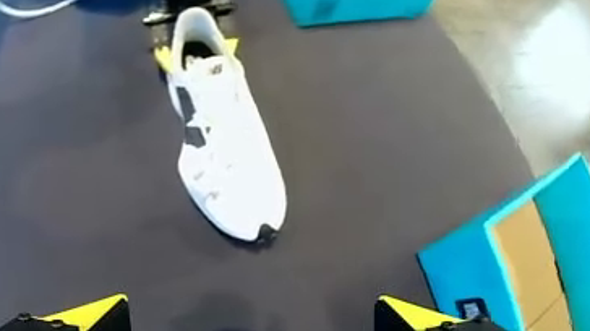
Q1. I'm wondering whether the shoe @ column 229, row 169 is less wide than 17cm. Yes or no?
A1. yes

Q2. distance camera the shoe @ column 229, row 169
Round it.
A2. 0.36m

